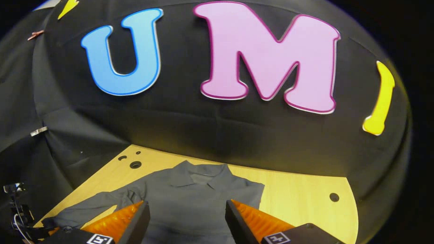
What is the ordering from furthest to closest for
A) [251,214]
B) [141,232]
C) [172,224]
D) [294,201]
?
[294,201], [172,224], [251,214], [141,232]

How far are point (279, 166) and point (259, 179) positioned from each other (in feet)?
0.340

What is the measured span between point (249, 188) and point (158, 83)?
1.608 feet

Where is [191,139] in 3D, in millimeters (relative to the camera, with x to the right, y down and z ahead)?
(-95, 75, 547)

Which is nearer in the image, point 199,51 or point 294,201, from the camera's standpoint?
point 199,51

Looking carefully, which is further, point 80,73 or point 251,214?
point 80,73

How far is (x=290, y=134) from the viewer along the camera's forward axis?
44.1 centimetres

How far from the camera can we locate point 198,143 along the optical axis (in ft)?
1.812

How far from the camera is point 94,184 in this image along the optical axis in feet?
1.334

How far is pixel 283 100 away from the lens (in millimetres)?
372

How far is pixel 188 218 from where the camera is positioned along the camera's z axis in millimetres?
350

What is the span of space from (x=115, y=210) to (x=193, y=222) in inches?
9.87

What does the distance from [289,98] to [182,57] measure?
0.960ft

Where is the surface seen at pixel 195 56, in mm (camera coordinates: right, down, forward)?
(-44, -186, 339)

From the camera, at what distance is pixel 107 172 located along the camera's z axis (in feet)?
1.604

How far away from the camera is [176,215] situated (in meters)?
0.354

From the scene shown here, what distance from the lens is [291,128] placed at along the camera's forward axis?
0.424 m

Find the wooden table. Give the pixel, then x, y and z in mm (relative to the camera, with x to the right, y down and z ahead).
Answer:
(298,196), at (331, 300, 452)

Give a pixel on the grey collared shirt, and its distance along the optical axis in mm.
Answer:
(195,211), 380 mm
